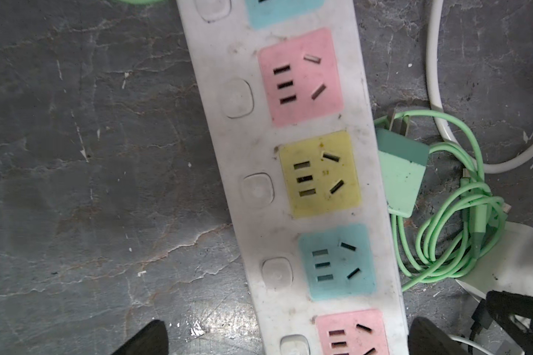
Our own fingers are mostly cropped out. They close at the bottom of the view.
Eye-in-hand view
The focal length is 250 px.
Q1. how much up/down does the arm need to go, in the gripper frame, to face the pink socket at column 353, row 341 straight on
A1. 4cm down

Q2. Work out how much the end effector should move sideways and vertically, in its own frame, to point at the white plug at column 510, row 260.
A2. 16cm to the right; 3cm down

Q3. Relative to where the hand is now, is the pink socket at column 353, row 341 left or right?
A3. right

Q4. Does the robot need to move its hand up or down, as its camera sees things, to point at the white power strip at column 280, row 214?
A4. up

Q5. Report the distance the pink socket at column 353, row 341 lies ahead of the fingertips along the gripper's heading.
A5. approximately 2cm

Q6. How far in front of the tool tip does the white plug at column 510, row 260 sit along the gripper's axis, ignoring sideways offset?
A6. approximately 7cm

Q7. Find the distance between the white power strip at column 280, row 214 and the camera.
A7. approximately 13cm

